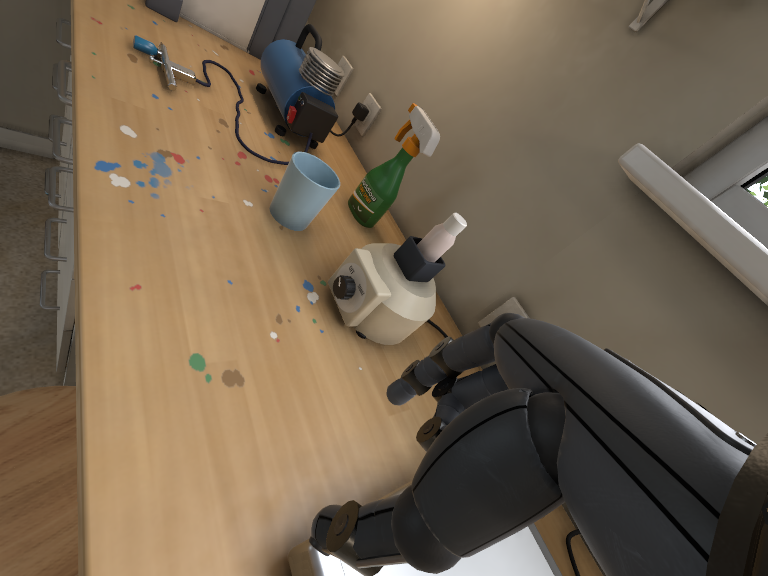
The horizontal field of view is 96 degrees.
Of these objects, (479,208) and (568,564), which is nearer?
(568,564)

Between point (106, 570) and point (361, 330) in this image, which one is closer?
point (106, 570)

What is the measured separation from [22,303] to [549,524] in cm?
141.0

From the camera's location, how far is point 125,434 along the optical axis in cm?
26.3

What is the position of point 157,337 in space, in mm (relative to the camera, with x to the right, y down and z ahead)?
(-211, 46, 320)

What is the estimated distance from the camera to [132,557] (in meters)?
0.226

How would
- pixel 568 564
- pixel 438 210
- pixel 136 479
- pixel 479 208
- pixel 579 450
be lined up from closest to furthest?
pixel 579 450, pixel 136 479, pixel 568 564, pixel 479 208, pixel 438 210

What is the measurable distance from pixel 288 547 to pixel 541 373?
0.301 metres

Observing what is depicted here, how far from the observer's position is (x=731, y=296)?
41.5 cm

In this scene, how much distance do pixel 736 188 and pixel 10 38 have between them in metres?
1.817

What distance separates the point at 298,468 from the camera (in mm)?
325

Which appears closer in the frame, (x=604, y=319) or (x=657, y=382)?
(x=657, y=382)

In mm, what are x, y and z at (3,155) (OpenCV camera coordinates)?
(-1359, -473, 1228)

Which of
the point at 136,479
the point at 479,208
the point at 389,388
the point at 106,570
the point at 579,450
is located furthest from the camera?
the point at 479,208

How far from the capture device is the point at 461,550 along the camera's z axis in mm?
75

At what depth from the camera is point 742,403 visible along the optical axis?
1.328 feet

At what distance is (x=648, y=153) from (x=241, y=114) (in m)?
0.673

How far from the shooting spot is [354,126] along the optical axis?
92.4 centimetres

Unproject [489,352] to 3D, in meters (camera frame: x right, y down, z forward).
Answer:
(0.038, 0.023, 0.123)

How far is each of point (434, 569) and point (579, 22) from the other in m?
0.736

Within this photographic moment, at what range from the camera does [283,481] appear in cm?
31.0

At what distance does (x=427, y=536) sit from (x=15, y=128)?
185.5 cm

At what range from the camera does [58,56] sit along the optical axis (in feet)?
3.667
